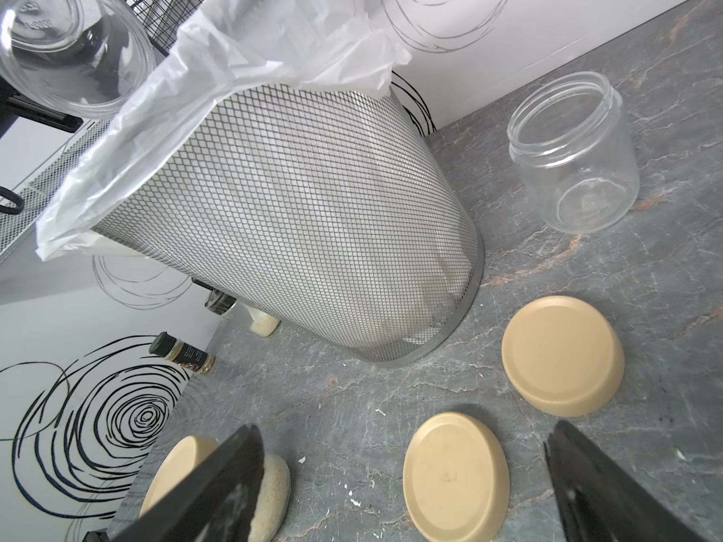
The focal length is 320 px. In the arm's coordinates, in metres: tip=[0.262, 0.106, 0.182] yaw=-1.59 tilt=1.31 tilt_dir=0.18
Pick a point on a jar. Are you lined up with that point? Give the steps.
Jar: at (577, 163)
Spot straight below the gripper: (577, 520)
Error right in the image ~ 0.091 m
Error up in the image ~ 0.180 m
Image right, in the arm's axes = (cos(yaw), sin(yaw)) = (cos(-1.59), sin(-1.59)) = (-0.019, -1.000)
Image up, in the arm's axes = (-sin(yaw), cos(yaw)) = (1.000, -0.019)
Move = error right * image right + error up * image up = 0.091 * (-0.019, -1.000) + 0.180 * (1.000, -0.019) = (0.178, -0.094) m
Goal = tip + move = (0.262, 0.106) + (0.178, -0.094) = (0.440, 0.012) m
Length of the move = sqrt(0.178**2 + (-0.094)**2) = 0.201 m
Lined up (within 0.02 m)? 0.201 >= 0.02, so no
